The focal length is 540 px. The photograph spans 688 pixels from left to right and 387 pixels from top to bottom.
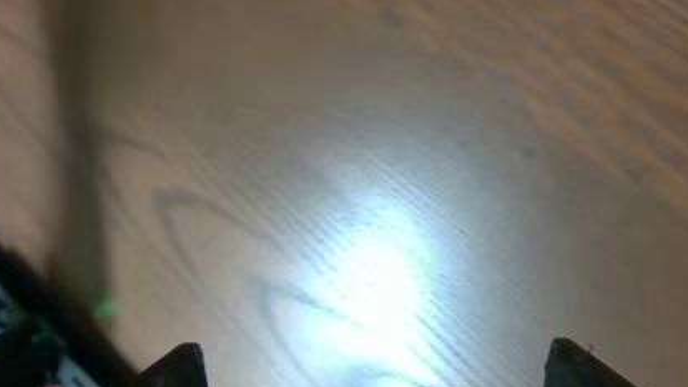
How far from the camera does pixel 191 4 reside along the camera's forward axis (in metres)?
0.41

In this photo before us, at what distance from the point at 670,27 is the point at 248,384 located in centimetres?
38.8

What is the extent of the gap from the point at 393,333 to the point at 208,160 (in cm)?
19.2

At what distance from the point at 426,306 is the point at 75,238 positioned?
33.4 centimetres

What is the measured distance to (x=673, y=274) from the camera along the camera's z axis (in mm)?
295

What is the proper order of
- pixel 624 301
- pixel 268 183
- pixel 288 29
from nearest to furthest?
pixel 624 301, pixel 288 29, pixel 268 183

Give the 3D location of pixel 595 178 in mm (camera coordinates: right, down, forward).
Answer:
(147, -9, 305)

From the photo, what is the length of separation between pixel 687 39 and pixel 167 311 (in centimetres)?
42.7

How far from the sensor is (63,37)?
472mm

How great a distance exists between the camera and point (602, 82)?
0.30 m

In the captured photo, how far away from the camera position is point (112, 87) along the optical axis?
0.46 m

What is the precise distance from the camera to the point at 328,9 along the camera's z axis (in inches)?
14.24

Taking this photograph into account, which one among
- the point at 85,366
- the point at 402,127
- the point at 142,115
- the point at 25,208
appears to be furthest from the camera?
the point at 25,208

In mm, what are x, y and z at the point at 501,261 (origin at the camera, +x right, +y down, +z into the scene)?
(100, 43, 337)

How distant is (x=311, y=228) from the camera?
0.39 metres

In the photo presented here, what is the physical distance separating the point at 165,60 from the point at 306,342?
0.804ft

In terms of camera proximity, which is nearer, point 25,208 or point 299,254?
point 299,254

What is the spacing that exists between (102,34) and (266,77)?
16.4 centimetres

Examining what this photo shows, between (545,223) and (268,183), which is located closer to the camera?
(545,223)

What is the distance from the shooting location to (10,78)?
20.10 inches

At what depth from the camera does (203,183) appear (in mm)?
431

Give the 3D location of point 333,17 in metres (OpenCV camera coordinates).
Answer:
(-0.007, -0.118, 0.361)
